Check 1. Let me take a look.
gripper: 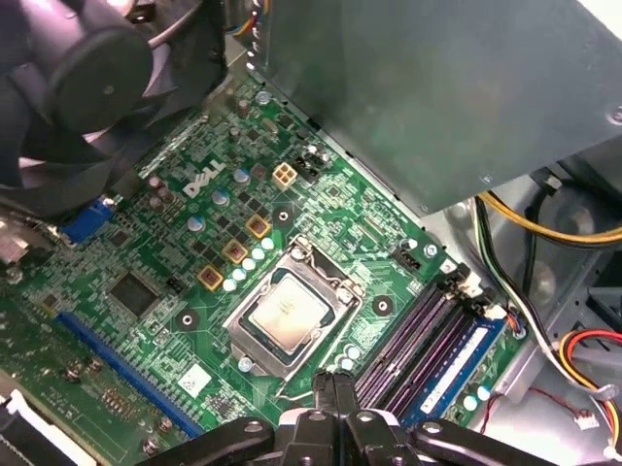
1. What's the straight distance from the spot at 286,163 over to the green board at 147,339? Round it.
0.12 m
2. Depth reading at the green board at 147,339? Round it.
0.20 m
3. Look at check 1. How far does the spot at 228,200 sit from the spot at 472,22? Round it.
0.14 m
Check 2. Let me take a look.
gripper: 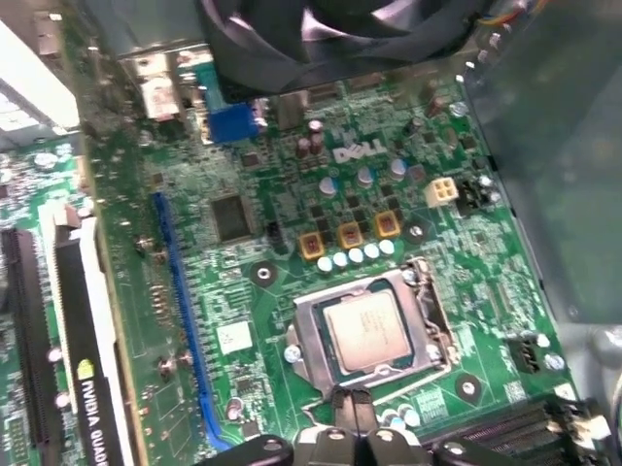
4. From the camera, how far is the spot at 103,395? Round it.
0.10 m
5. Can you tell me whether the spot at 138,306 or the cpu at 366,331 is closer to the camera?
the spot at 138,306
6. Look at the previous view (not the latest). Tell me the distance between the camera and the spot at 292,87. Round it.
0.22 m
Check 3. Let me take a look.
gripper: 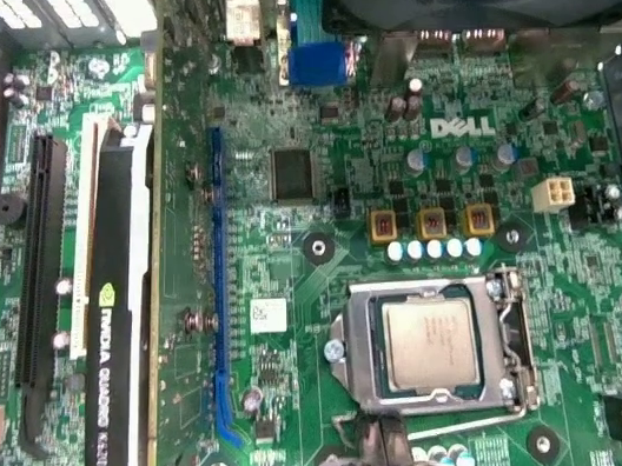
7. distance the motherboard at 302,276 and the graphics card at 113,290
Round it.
0.08 m
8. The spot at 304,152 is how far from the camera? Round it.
0.18 m
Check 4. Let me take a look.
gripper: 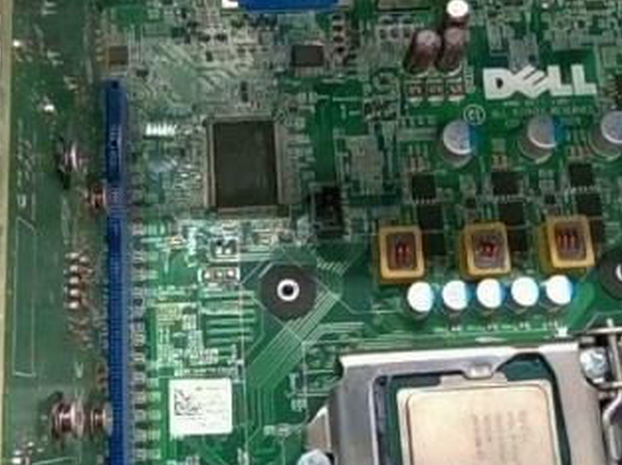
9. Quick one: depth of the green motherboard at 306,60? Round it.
0.18 m
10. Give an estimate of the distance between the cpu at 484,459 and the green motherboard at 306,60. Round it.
0.10 m
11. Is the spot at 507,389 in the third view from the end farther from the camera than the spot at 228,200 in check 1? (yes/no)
no
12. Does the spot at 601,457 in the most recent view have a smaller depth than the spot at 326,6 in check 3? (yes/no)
no
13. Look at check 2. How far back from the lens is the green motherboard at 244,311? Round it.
0.17 m
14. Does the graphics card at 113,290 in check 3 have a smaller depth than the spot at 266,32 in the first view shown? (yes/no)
yes
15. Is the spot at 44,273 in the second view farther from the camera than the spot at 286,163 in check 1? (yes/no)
no
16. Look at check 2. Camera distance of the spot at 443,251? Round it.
0.19 m
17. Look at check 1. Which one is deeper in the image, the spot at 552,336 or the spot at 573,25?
the spot at 552,336
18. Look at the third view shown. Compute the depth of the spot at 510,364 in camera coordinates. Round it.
0.17 m
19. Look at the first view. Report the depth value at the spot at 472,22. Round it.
0.11 m
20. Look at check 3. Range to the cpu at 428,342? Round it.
0.16 m
